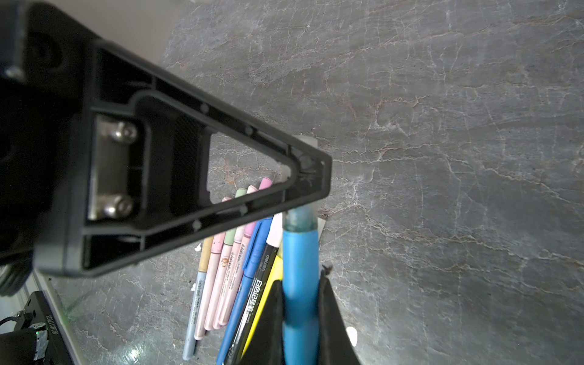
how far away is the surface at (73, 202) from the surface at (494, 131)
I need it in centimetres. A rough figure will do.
24 cm

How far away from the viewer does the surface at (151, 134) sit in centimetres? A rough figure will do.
7 cm

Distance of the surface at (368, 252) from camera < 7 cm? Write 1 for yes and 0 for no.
0

